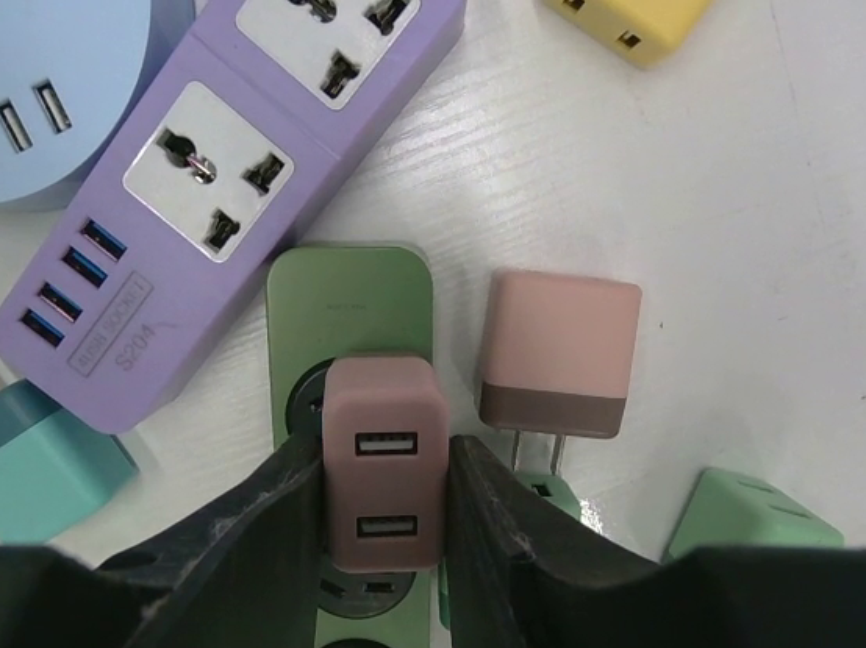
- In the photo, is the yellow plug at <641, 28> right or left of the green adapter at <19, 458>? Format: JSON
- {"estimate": "right"}
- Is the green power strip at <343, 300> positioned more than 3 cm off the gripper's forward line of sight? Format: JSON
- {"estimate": false}
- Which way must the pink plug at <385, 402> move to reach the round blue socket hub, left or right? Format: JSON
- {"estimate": "left"}
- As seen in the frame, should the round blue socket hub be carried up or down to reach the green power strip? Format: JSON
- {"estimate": "down"}
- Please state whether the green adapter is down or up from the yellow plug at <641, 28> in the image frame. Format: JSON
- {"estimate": "down"}
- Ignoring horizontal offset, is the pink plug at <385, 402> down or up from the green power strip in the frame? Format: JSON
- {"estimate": "down"}
